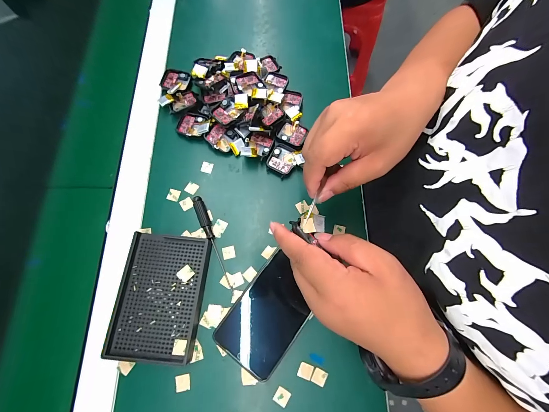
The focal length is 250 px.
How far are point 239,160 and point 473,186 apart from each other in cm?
26.8

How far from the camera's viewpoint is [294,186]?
0.349m

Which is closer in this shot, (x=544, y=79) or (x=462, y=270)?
(x=544, y=79)

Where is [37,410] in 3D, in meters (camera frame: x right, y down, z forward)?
(-0.312, 0.269, 0.327)

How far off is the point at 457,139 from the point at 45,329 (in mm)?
577

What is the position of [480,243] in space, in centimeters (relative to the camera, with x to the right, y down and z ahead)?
(15.6, 2.9, 18.8)

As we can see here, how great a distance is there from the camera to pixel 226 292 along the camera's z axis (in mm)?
303

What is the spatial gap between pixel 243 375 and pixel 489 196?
0.966 feet

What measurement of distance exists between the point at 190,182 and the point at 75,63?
1123 millimetres

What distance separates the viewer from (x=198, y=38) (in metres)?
0.422

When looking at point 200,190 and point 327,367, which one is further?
point 200,190

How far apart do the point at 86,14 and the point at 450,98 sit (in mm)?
1288

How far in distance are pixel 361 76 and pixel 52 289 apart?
1.278 meters

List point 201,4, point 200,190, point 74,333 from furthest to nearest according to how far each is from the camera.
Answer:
point 201,4, point 74,333, point 200,190

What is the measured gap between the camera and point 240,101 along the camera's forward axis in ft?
1.143

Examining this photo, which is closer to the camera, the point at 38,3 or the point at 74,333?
the point at 74,333

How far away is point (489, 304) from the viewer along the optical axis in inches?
7.12

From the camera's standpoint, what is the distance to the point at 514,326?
0.167 meters

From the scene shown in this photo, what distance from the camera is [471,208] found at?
0.659ft

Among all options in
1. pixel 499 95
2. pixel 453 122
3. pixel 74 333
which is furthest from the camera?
pixel 74 333

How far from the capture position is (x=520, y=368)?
0.169 metres

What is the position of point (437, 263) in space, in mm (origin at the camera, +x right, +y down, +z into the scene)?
(148, 52, 226)

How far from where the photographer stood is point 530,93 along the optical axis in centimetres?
16.9
